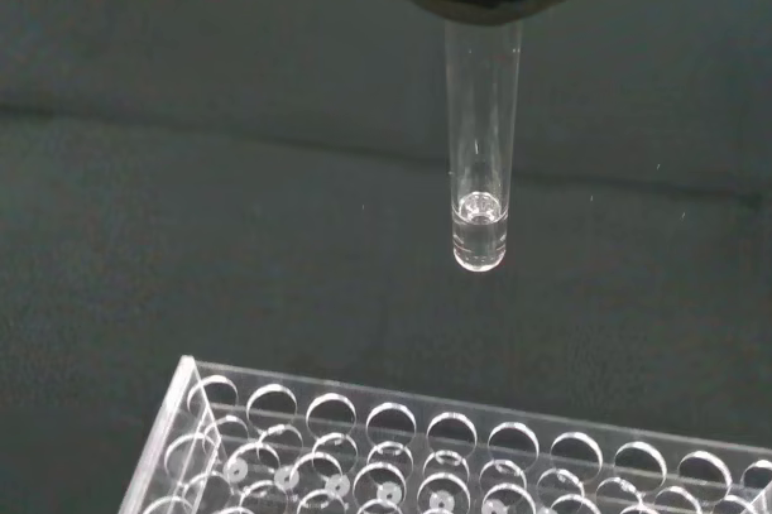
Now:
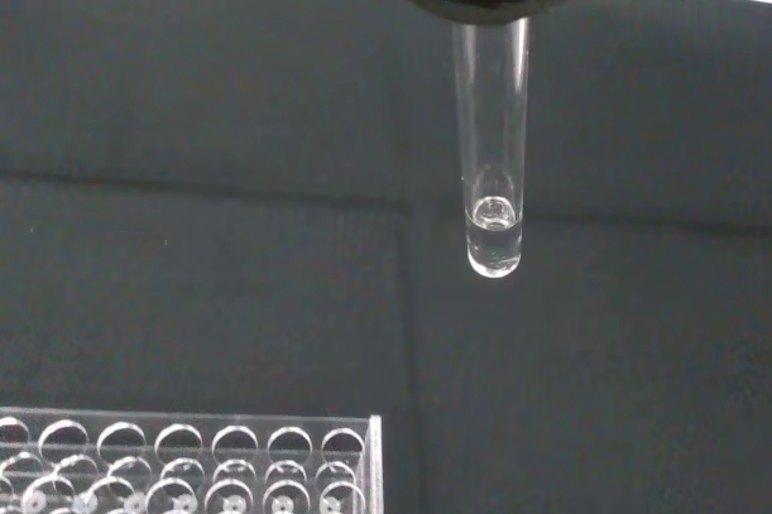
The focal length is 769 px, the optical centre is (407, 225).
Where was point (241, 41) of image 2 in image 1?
[554, 15]
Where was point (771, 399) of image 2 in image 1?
out of view
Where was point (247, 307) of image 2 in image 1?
[587, 302]
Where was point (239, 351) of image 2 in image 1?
[584, 350]
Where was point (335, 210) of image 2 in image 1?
[675, 200]
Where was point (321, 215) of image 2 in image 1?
[660, 204]
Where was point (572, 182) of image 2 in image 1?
out of view
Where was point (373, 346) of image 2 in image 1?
[740, 360]
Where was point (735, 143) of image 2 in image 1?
out of view
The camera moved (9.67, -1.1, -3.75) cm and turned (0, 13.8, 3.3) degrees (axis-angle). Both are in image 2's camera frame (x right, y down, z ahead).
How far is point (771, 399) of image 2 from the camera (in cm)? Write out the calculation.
Match in image 1: out of view, so can't triangulate
Estimated depth ≈ 50.1 cm
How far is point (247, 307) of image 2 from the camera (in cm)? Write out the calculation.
Match in image 1: (587, 302)
Lens distortion: small
Without the rotation = (587, 302) rotated by (0, -13.8, -3.3) degrees = (403, 295)
Shift in x = 403 − 247 = 156 px
Pixels from centre = 403 − 407 = -4 px
Depth = (focal length × move right − pixels from centre × move ahead) ÷ shift = (769 × 9.67 − (-4) × (-3.75)) ÷ 156 = (7436.23 − 15) ÷ 156 = 7421.23 ÷ 156 = 47.6 cm
